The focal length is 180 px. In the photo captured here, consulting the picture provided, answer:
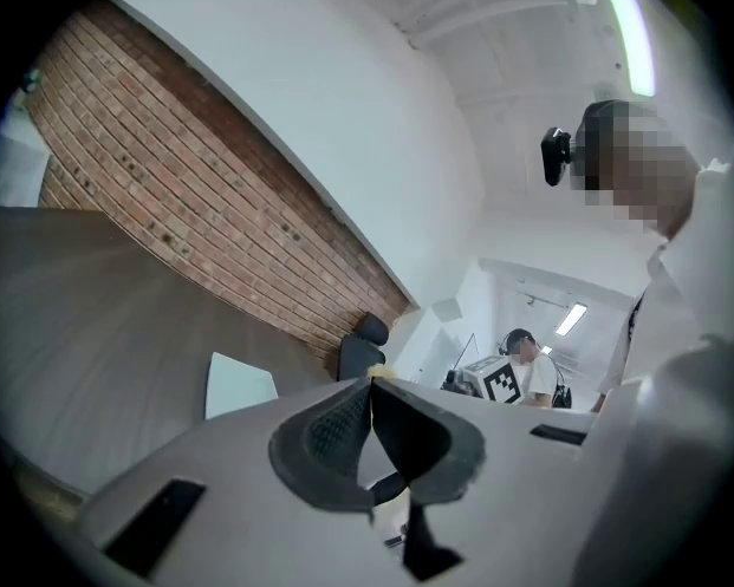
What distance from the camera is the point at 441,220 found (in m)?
1.257

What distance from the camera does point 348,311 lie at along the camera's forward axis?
1.147 metres

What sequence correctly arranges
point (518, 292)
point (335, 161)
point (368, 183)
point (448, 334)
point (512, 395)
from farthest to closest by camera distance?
point (518, 292)
point (448, 334)
point (368, 183)
point (335, 161)
point (512, 395)

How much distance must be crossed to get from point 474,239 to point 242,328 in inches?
77.04

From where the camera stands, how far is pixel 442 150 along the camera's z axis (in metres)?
1.054

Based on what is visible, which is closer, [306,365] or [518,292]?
[306,365]

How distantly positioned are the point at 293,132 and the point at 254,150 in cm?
19.2

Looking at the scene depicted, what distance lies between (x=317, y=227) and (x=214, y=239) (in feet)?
1.565

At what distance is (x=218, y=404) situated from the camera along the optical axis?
9.71 inches

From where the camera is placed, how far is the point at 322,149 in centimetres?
61.8

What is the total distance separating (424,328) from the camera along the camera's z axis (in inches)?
58.05

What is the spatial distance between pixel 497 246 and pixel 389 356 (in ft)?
4.557

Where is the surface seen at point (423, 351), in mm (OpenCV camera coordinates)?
(524, 536, 1567)

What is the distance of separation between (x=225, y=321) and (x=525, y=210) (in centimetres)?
245.7

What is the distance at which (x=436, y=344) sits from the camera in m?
1.718

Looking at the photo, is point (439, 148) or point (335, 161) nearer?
point (335, 161)

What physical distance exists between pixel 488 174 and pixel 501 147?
1.181 ft

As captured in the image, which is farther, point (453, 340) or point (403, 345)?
point (453, 340)

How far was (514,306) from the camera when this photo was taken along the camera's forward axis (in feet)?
10.194

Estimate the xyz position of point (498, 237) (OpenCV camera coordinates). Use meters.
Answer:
(1.250, -0.528, 1.440)

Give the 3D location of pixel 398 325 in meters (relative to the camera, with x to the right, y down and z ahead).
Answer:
(0.271, 0.272, 1.492)

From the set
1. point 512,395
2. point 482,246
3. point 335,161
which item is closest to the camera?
point 512,395

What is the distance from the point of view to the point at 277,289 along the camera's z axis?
2.705 feet
